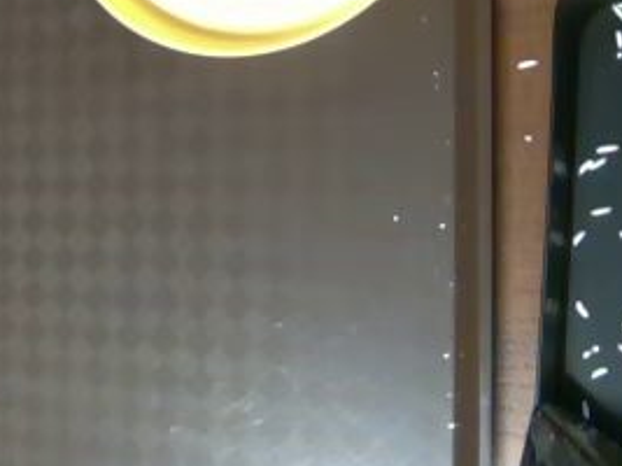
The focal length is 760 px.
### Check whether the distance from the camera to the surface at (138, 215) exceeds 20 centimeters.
Yes.

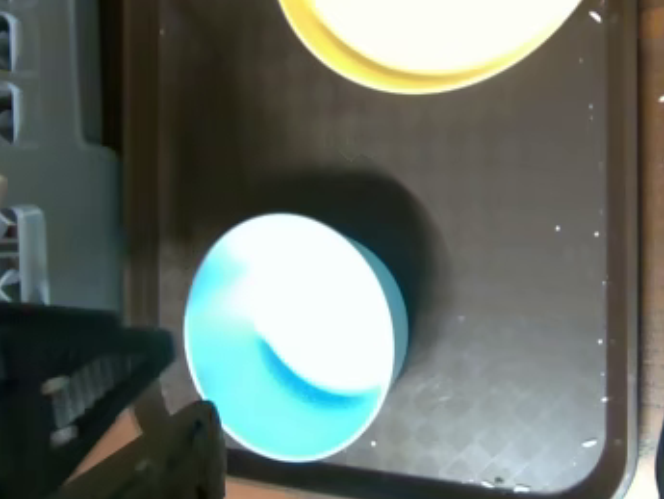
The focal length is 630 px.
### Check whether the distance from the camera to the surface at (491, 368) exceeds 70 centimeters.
No.

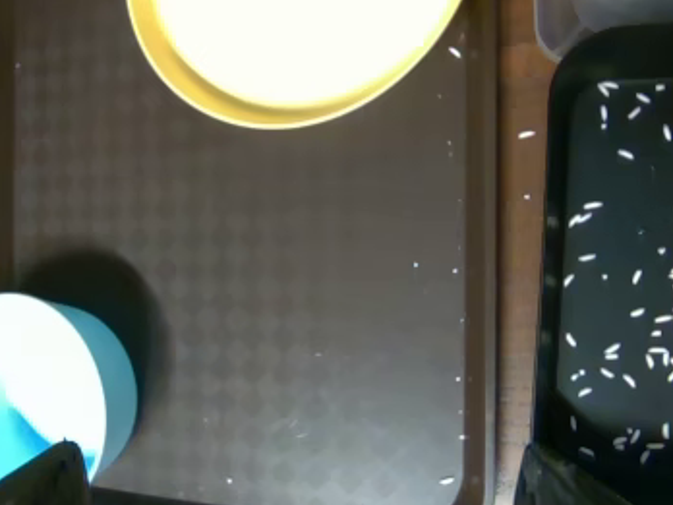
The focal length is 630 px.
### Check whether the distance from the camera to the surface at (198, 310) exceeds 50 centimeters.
No.

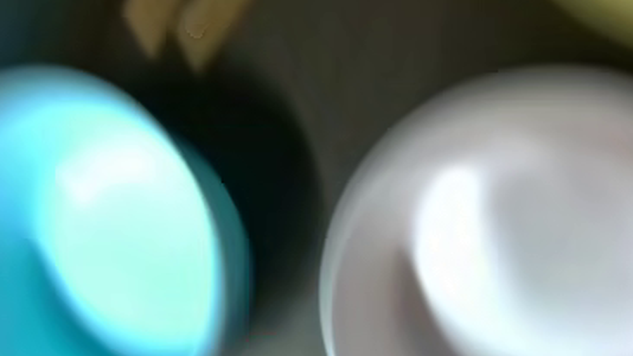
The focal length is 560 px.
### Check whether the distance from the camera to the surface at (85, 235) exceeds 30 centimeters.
No.

